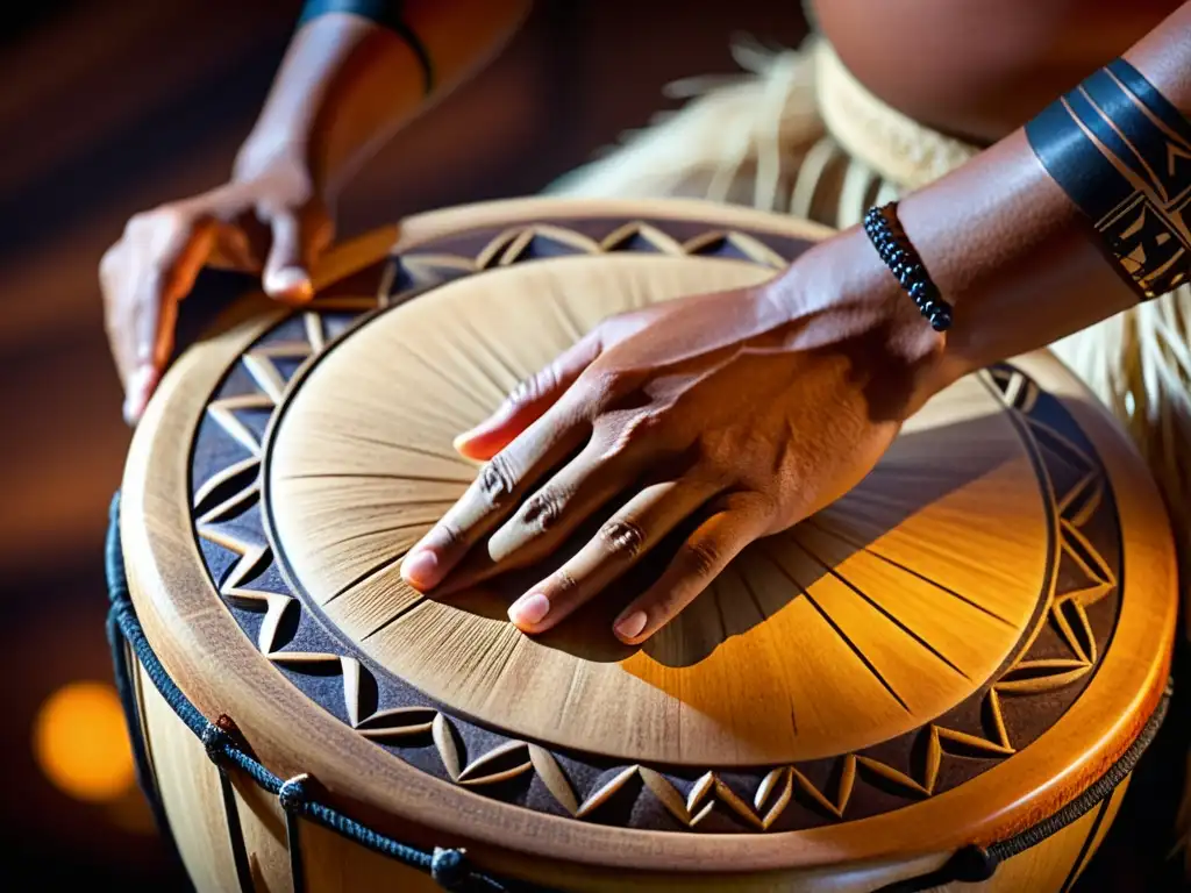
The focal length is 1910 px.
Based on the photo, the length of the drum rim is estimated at 349 millimeters.
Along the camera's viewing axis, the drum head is 650 millimeters out.
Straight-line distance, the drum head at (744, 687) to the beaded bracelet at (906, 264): 173 millimeters.
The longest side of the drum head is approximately 371 millimeters.
